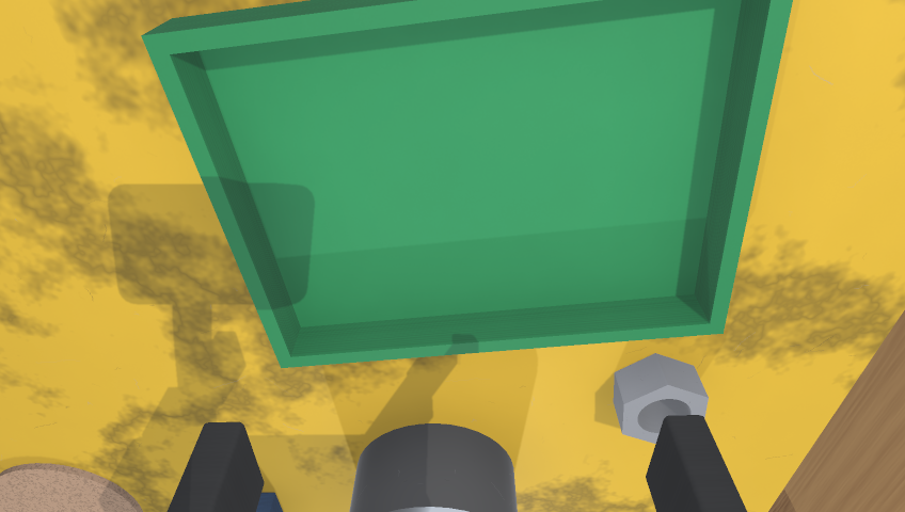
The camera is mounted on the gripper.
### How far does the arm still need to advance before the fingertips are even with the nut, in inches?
4.0 in

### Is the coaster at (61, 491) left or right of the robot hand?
left

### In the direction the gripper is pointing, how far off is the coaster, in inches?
4.9 in

